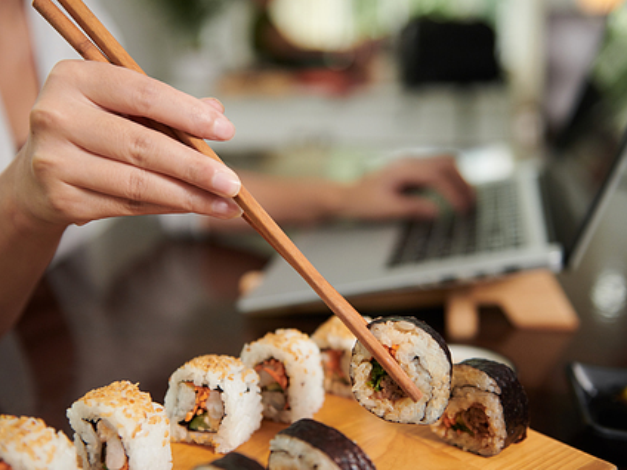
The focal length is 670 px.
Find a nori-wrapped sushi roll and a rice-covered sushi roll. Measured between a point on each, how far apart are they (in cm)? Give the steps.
Nori-wrapped sushi roll: pixel (315, 450), depth: about 25.7 cm
Rice-covered sushi roll: pixel (21, 447), depth: about 25.9 cm
Difference across the image: about 11.3 cm
Depth difference = 25.9 - 25.7 = 0.2 cm
Total distance = sqrt(difference across the image^2 + depth difference^2) = sqrt(11.3^2 + 0.2^2) = 11.3 cm
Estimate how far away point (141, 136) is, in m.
0.290
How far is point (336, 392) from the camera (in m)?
0.366
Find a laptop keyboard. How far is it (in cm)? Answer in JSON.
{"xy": [465, 228], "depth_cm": 58.5}
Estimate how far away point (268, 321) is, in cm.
50.2
